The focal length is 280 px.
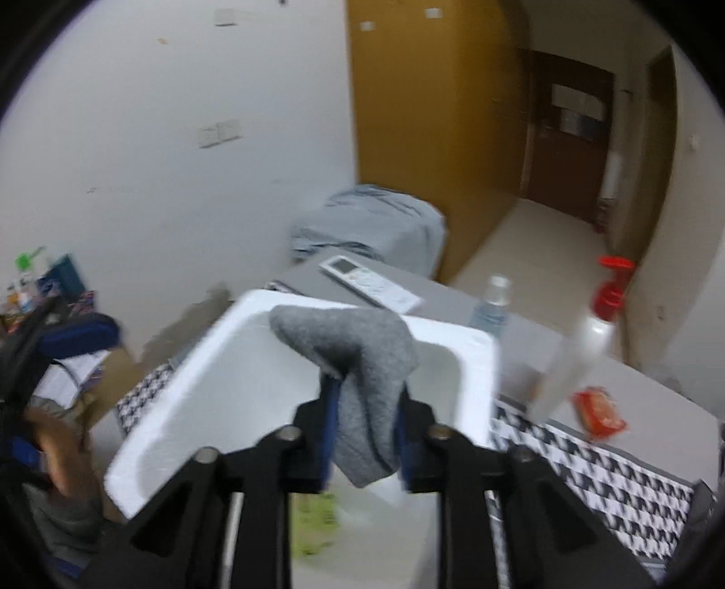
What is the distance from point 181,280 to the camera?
937 mm

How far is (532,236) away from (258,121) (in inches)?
94.62

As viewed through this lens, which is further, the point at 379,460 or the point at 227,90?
the point at 227,90

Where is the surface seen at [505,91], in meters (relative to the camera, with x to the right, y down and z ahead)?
(1.038, -1.578, 1.352)

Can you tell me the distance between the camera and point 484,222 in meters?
1.87

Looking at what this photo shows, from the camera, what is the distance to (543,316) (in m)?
1.44

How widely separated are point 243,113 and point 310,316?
114.6 centimetres

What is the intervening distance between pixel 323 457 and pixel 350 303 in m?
0.36

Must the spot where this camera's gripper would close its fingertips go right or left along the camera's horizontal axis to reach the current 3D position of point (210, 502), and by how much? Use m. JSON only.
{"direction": "left", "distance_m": 0.041}

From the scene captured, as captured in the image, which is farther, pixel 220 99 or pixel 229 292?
pixel 229 292

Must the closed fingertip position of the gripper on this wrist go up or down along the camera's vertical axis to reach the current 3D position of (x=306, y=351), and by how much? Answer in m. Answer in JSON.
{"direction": "up", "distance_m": 0.019}

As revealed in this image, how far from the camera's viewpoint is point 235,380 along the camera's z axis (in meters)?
0.17

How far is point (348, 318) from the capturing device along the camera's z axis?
0.10 meters

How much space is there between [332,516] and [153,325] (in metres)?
1.10

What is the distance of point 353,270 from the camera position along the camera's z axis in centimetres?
47.6

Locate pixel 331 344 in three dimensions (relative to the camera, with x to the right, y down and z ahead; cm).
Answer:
(-1.2, 1.3, 10.3)

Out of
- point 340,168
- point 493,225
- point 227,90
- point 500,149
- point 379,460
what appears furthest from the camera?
point 493,225

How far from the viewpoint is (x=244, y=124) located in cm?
85.0

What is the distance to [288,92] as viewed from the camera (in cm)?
90.9

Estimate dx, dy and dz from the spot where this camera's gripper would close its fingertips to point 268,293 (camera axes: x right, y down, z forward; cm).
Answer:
(-7.0, -4.8, 6.7)

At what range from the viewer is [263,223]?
115.3cm

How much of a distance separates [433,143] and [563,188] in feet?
8.86

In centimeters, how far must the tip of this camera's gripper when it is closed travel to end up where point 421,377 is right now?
5.5

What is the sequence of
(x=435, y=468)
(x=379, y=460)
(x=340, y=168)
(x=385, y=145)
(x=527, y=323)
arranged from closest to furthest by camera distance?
(x=435, y=468)
(x=379, y=460)
(x=527, y=323)
(x=385, y=145)
(x=340, y=168)

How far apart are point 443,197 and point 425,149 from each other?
9.97 inches

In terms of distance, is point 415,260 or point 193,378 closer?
point 193,378

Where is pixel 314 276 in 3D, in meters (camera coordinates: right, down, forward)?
(-0.088, -0.058, 0.496)
